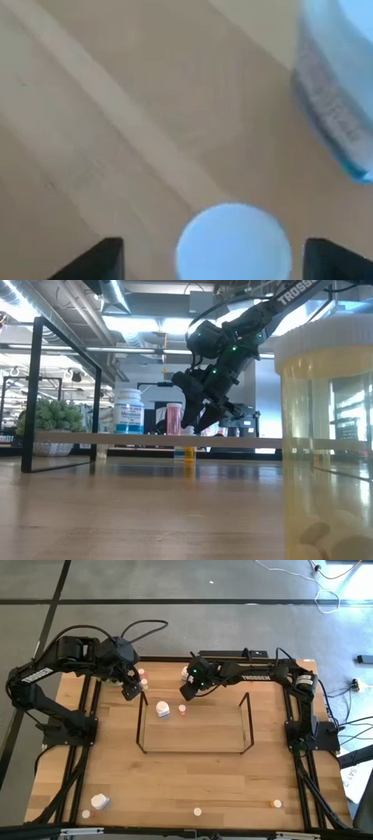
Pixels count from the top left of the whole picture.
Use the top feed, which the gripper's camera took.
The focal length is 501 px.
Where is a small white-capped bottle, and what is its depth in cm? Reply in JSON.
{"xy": [233, 260], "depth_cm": 11.4}
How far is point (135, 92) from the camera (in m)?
0.20
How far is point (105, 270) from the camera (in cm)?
9.4
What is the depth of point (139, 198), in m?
0.19
